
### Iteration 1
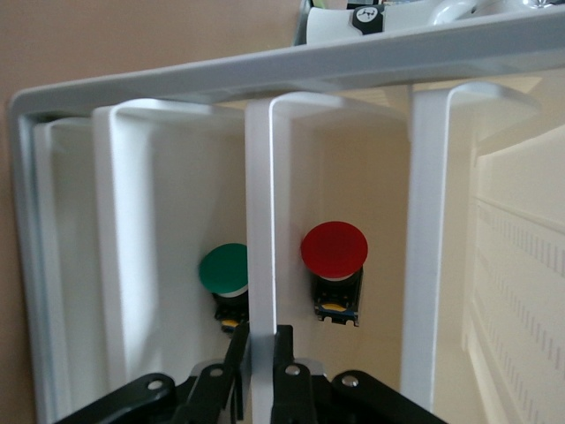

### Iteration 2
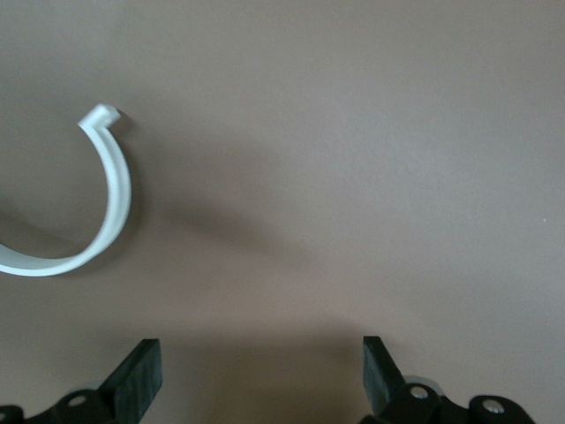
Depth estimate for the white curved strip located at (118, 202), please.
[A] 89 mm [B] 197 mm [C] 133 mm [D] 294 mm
D

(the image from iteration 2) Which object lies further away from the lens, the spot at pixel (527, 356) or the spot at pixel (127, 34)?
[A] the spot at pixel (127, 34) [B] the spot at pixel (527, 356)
B

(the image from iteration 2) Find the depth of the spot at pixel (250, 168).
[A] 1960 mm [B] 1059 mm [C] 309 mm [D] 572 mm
C

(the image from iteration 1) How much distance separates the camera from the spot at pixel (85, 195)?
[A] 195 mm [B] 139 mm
A

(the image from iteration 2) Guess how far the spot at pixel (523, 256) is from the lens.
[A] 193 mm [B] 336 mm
B

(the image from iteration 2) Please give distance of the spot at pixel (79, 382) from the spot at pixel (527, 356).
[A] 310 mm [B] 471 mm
B

